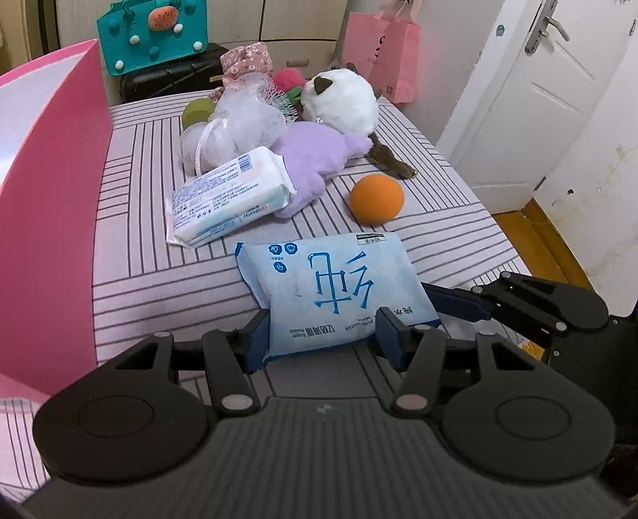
(1) For someone facing the lens head-on, which arm, left or right, could reach the black case near (x=172, y=76) without crossing their body?
A: left
B: right
Solution: B
(2) Does moving the white tissue pack a short way to the right in the image take it farther from the orange sponge?
A: yes
B: no
Solution: B
(3) In a pixel editor, which arrow, right or left, would you hold to drag a marker placed on the white tissue pack over to the white plush cat?
A: left
B: right
Solution: B
(4) In standard image coordinates, where y grows downward, which of the white tissue pack or the white plush cat has the smaller y value?
A: the white tissue pack
B: the white plush cat
Solution: B
